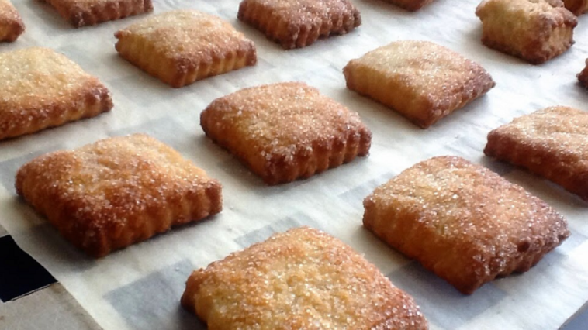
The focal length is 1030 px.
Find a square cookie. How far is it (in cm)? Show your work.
Location: (117, 191)
Edges: (18, 191), (219, 191)
Size in the image = 219 - 18 = 201 px
Actual size ≈ 6.4 cm
Distance = focal length × actual size / size in the image = 1030 × 6.4 / 201 = 32.8 cm
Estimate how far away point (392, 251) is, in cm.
33.8
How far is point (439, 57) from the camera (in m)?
0.42
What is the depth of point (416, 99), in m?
0.40
